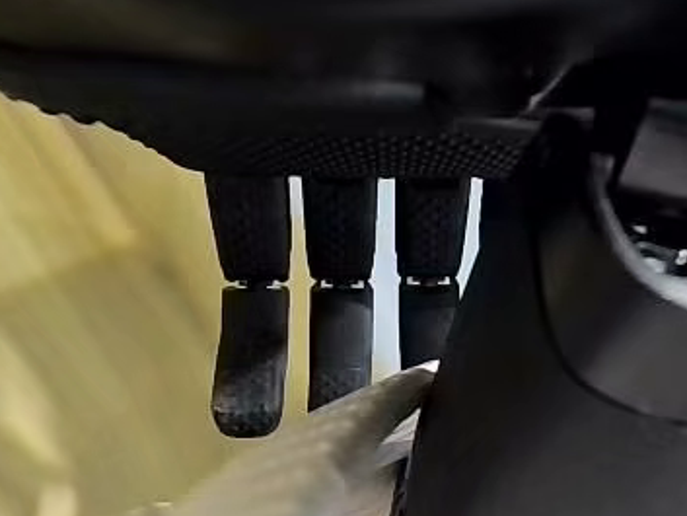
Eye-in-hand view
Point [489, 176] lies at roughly 76 millimeters from the camera.
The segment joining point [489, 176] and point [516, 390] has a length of 31 millimeters.
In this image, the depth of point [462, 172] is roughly 81 millimeters.
